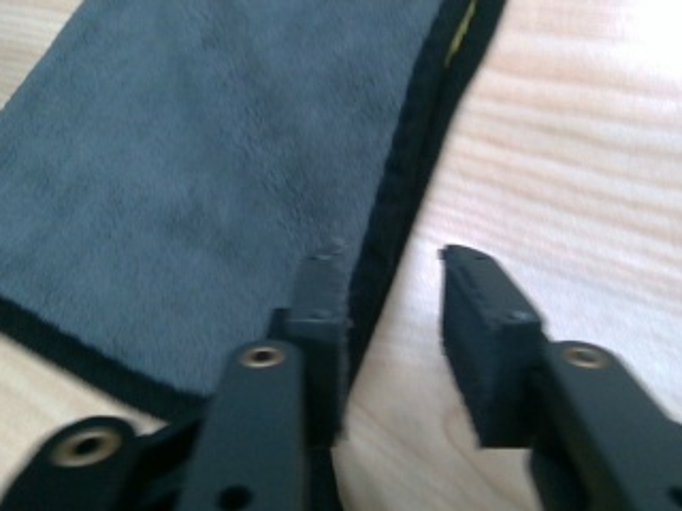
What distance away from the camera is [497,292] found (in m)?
0.074

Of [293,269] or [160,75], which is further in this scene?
[160,75]

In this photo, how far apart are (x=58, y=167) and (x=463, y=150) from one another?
16.2 centimetres

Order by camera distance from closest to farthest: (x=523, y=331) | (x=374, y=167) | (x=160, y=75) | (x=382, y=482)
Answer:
1. (x=523, y=331)
2. (x=382, y=482)
3. (x=374, y=167)
4. (x=160, y=75)

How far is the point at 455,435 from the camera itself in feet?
0.374

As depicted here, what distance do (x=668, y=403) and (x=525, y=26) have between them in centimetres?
12.9

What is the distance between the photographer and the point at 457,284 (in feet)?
0.262

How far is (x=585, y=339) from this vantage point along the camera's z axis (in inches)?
4.49

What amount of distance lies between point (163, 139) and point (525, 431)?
16.5 cm

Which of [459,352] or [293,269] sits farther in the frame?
[293,269]

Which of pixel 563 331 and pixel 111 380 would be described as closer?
pixel 563 331

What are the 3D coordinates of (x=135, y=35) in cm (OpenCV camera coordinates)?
(-9.5, -10.2, 21.6)

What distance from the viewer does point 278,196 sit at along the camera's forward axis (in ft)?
0.480

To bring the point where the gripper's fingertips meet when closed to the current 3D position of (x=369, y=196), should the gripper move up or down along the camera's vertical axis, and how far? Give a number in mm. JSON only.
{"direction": "up", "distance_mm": 23}

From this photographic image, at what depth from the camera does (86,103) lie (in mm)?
206

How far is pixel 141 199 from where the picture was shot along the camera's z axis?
0.172 m

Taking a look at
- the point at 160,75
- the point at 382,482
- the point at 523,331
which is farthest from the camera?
the point at 160,75

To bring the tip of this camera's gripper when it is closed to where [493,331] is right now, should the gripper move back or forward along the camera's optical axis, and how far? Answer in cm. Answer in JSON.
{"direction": "back", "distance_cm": 4.6}

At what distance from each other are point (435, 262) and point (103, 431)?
97 millimetres

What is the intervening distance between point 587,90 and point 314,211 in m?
0.094

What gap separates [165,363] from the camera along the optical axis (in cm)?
13.1

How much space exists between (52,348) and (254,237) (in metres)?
0.083

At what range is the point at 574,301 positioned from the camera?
0.119m

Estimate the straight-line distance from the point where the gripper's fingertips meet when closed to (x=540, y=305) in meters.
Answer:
0.041

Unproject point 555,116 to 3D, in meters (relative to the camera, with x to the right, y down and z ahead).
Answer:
(0.067, -0.044, 0.143)

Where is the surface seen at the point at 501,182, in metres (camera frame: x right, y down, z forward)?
(0.049, -0.022, 0.139)

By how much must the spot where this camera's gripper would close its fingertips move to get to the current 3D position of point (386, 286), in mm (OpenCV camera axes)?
(0, 2, 20)
